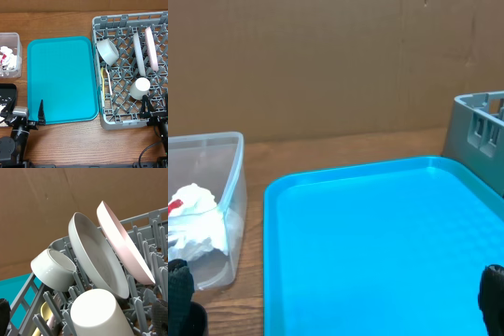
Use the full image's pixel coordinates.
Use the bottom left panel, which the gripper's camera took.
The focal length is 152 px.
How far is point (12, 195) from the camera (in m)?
0.605
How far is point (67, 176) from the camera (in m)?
0.533
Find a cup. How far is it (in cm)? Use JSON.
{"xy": [95, 311], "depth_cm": 16.5}
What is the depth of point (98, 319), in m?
0.155
